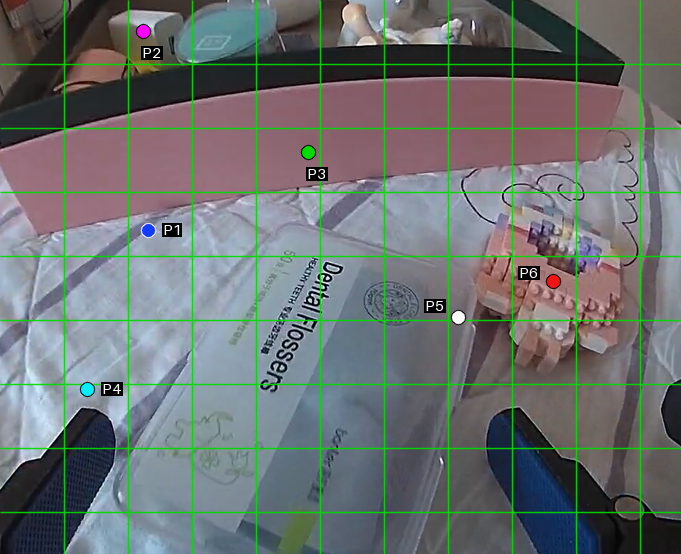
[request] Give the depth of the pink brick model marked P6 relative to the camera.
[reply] roughly 12.6 cm
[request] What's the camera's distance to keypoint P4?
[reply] roughly 11.7 cm
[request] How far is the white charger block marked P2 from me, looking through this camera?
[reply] roughly 21.8 cm
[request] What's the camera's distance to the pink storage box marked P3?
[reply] roughly 17.1 cm
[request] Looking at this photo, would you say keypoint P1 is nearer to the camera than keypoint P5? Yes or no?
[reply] no
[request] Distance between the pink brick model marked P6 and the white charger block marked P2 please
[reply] roughly 24.6 cm
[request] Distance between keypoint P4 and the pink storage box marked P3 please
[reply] roughly 11.7 cm
